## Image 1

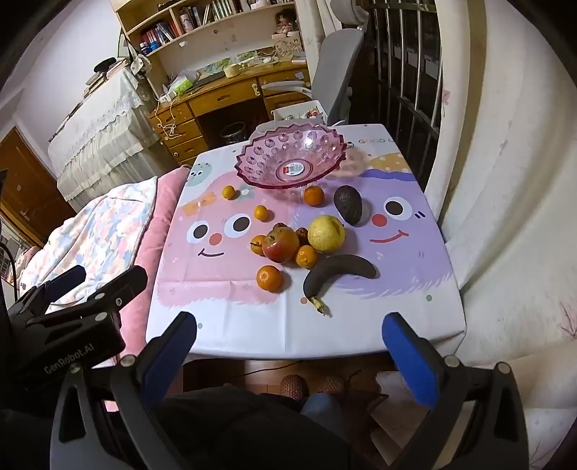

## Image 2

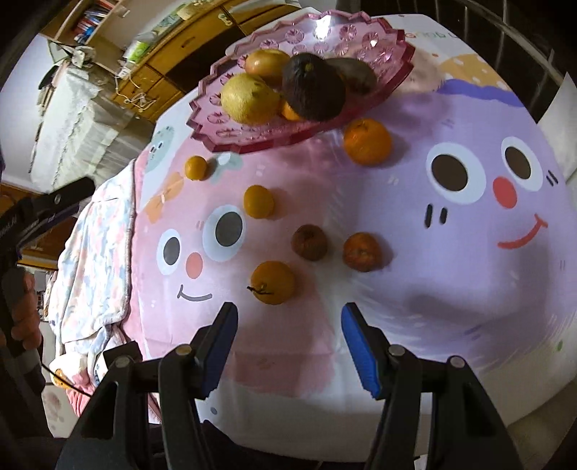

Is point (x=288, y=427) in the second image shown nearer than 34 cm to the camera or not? yep
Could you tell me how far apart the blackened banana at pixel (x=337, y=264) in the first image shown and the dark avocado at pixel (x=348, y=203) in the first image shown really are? It's about 12.3 cm.
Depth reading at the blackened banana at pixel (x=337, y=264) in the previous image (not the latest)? About 38.0 cm from the camera.
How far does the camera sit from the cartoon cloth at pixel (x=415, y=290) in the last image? I'd estimate 16.3 cm.
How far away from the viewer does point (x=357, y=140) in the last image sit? Roughly 16.7 cm.
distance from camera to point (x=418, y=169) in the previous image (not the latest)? It's 65.6 cm away.
